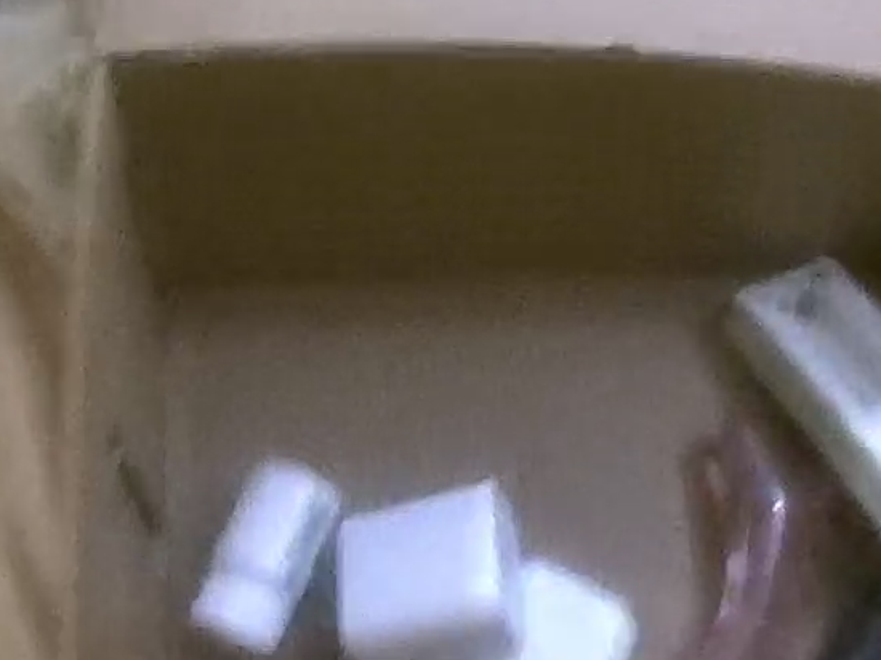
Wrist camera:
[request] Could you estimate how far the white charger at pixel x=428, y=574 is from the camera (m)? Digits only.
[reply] 0.243
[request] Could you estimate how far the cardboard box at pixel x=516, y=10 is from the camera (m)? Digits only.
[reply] 0.226
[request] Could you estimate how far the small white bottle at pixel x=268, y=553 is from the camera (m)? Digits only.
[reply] 0.255
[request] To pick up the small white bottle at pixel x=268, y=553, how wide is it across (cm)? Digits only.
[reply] 2.6
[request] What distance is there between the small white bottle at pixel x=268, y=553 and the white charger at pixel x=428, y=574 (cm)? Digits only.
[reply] 4.3
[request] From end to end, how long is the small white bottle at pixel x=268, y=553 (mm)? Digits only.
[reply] 51
